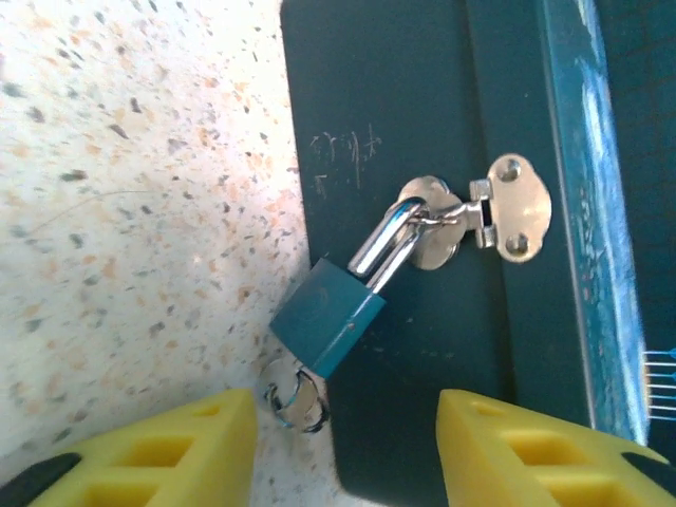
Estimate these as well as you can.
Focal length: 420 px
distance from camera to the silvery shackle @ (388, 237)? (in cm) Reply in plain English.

About 10 centimeters from the camera.

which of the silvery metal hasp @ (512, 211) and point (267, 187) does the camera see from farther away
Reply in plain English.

Point (267, 187) is deeper.

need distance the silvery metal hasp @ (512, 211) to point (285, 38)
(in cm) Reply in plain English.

It's about 9 centimeters.

